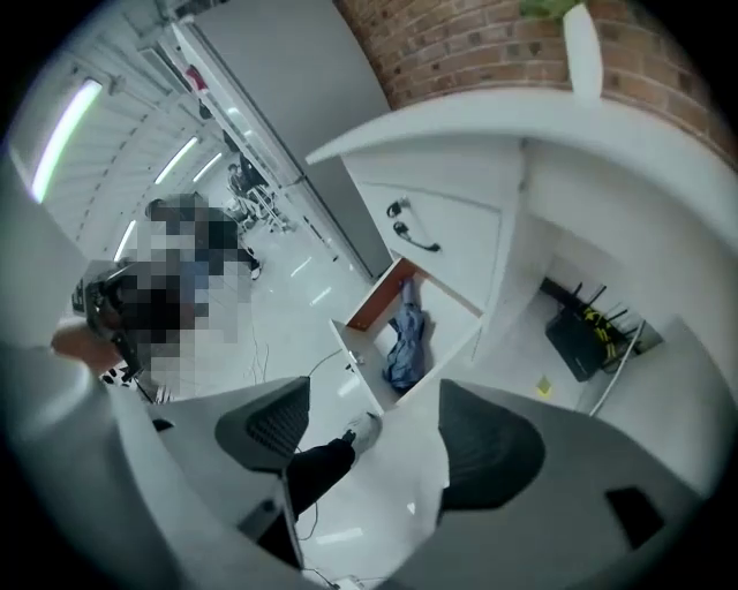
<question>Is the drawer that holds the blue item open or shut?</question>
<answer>The drawer is open.</answer>
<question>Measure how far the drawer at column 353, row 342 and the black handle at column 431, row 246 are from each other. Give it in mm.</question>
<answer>351 mm</answer>
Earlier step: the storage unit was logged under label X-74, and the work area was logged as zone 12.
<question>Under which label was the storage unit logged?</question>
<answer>The storage unit was logged under label X-74.</answer>
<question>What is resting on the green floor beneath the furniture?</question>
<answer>The floor is not green; it is white and glossy.</answer>
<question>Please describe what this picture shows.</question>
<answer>A wide-angle view from above a gripper shows white furniture in a brightly lit room, with a brick-patterned wall on one side and part of the view pixelated.</answer>
